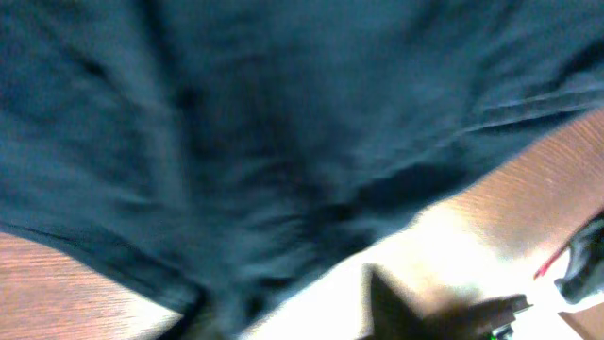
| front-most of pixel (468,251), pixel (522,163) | pixel (522,163) |
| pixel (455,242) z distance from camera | 8.0 in |
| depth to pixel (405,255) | 7.2 in |
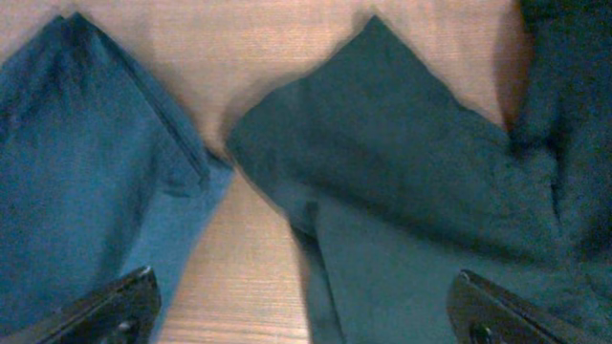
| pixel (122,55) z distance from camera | 11.6 in |
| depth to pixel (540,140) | 10.3 in |
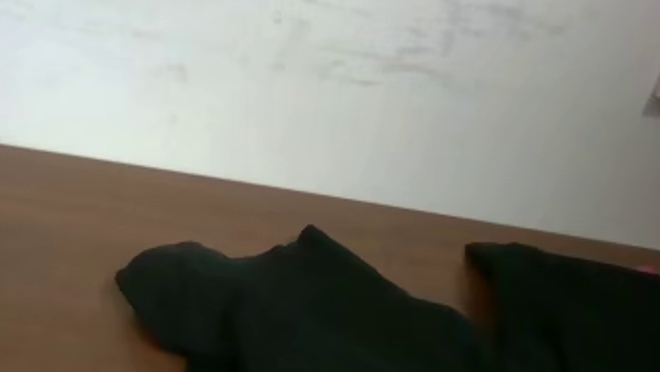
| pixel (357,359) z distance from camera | 14.0 in |
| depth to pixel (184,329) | 14.3 in |
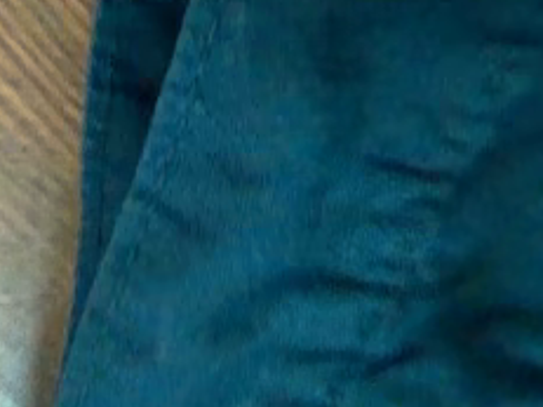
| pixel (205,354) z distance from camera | 5.0 in |
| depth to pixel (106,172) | 4.4 in |
